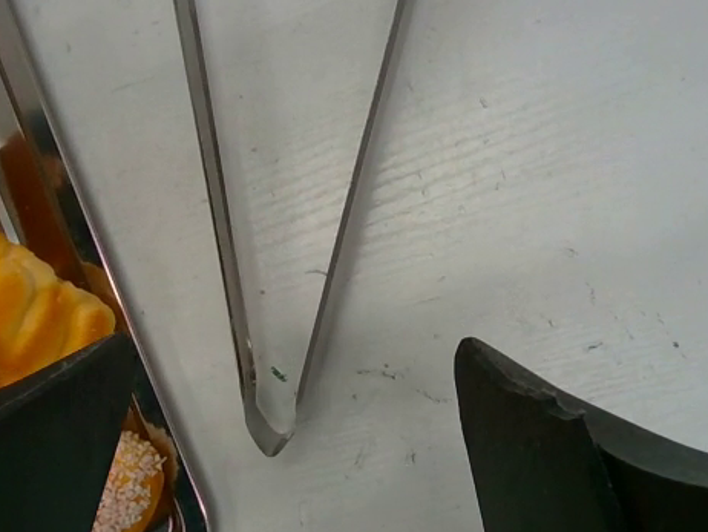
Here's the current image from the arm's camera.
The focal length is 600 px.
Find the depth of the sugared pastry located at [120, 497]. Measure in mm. 217 mm.
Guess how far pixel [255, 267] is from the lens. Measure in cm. 24.7 cm.
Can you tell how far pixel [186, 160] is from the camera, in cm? 24.9 cm.
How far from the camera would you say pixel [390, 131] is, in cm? 24.0 cm.
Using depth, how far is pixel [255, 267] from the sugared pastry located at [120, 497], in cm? 10.3 cm.
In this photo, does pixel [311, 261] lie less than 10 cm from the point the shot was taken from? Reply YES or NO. NO.
